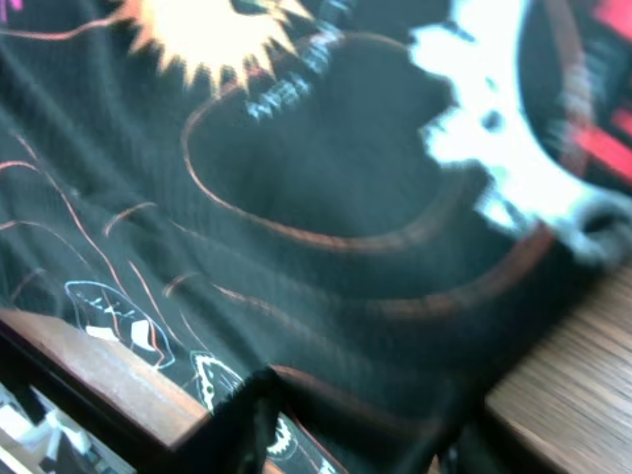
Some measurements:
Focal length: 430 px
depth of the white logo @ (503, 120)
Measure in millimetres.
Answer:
Roughly 53mm.
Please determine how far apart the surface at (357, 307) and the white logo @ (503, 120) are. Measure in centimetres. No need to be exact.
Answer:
Roughly 5cm.
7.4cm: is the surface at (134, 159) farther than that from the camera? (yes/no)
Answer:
Yes.
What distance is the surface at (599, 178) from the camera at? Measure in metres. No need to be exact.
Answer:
Roughly 0.05m.
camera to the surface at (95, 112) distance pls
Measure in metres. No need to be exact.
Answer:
Roughly 0.10m.
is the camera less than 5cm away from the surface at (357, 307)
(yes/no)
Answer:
No.
